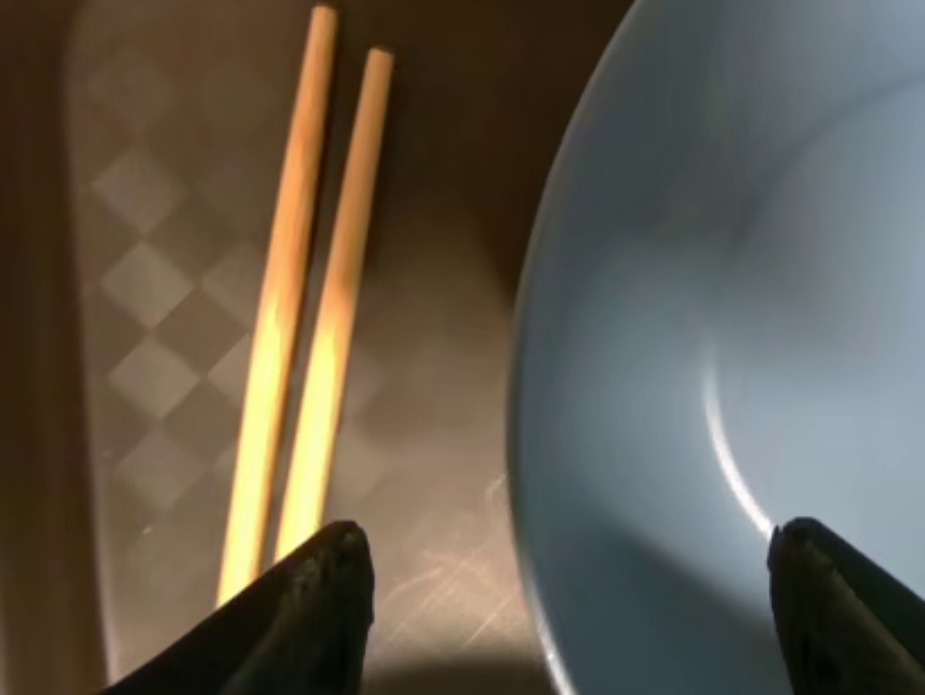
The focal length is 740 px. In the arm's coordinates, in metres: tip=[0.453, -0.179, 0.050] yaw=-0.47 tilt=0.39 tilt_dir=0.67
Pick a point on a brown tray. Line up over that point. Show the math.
Brown tray: at (113, 3)
Where the gripper would land: (524, 439)
Gap right in the image ≈ -0.072 m
Gap up in the image ≈ 0.081 m
Image right, in the arm's axes = (cos(yaw), sin(yaw)) = (cos(-0.47), sin(-0.47)) = (0.892, -0.453)
Image up, in the arm's axes = (-sin(yaw), cos(yaw)) = (0.453, 0.892)
Move = gap right × image right + gap up × image up = -0.072 × (0.892, -0.453) + 0.081 × (0.453, 0.892) = (-0.028, 0.105) m
New position = tip + move = (0.453, -0.179) + (-0.028, 0.105) = (0.425, -0.074) m
Distance to move = √((-0.028)² + 0.105²) = 0.109 m
Lined up to begin with (within 0.02 m)? 0.109 ≥ 0.02, so no
